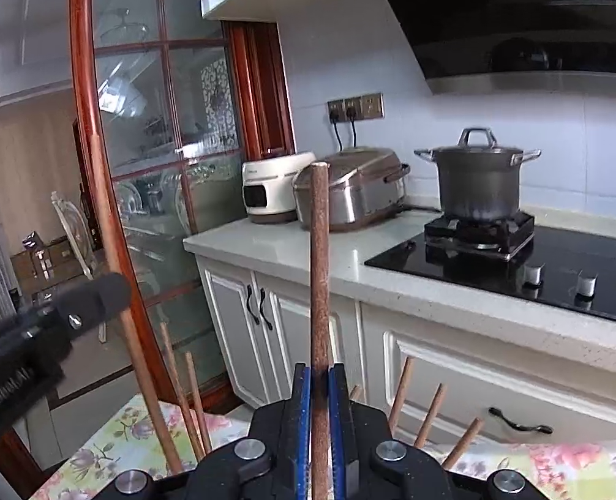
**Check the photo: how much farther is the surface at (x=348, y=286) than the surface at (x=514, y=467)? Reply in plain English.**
The depth of the surface at (x=348, y=286) minus the depth of the surface at (x=514, y=467) comes out to 399 mm.

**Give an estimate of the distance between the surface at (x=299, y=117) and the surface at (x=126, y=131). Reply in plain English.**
The Euclidean distance from the surface at (x=299, y=117) to the surface at (x=126, y=131) measures 715 mm.

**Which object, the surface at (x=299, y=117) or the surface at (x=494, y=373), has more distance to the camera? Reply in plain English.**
Measured from the camera, the farther of the surface at (x=299, y=117) and the surface at (x=494, y=373) is the surface at (x=299, y=117).

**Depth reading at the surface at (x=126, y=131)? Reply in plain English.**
From the viewpoint of this photo, the surface at (x=126, y=131) is 1256 mm away.

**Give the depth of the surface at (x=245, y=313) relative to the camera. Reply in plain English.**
From the viewpoint of this photo, the surface at (x=245, y=313) is 1165 mm away.

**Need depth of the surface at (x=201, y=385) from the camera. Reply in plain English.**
The camera's distance to the surface at (x=201, y=385) comes out to 1628 mm.

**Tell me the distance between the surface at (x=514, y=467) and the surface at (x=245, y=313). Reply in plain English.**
The 3D distance between the surface at (x=514, y=467) and the surface at (x=245, y=313) comes to 934 mm.

